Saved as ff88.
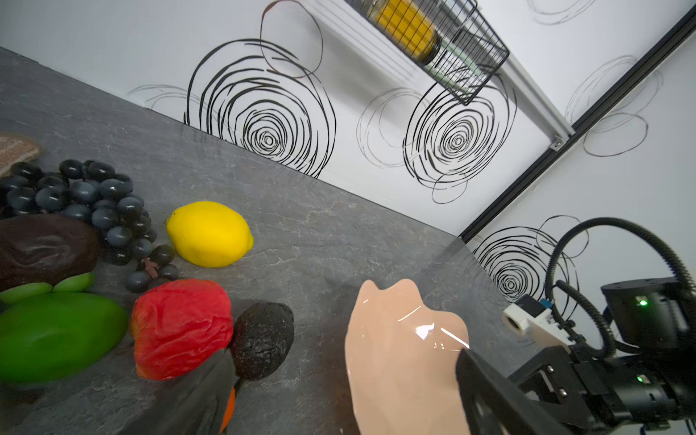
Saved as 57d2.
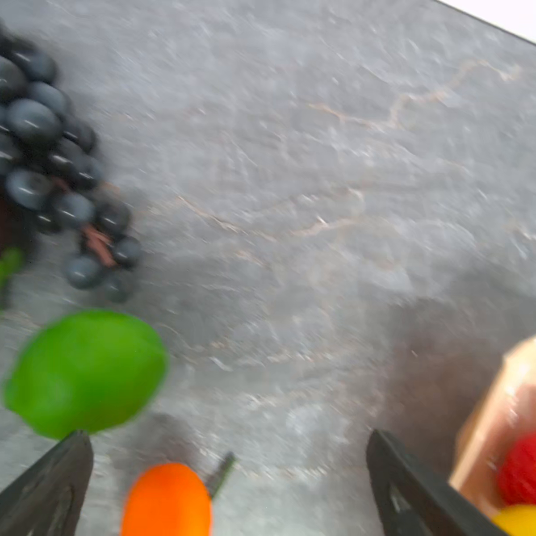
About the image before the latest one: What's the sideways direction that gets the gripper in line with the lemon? left
